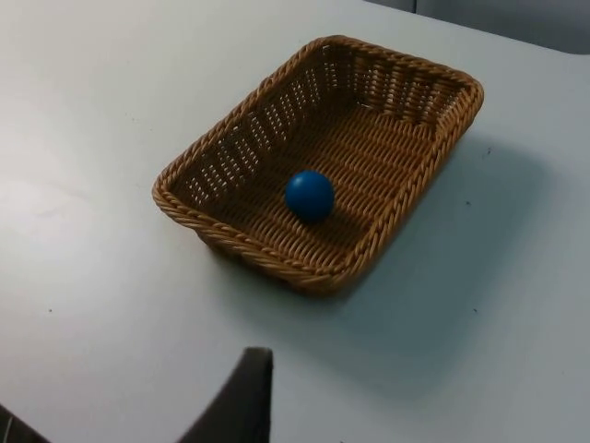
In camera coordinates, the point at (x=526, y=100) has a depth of 617 millimetres.
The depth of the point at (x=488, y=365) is 420 millimetres.
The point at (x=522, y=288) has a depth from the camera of 463 millimetres.
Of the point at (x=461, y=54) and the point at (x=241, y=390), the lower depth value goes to the point at (x=241, y=390).
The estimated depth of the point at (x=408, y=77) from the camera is 566 millimetres.
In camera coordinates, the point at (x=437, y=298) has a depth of 457 millimetres.
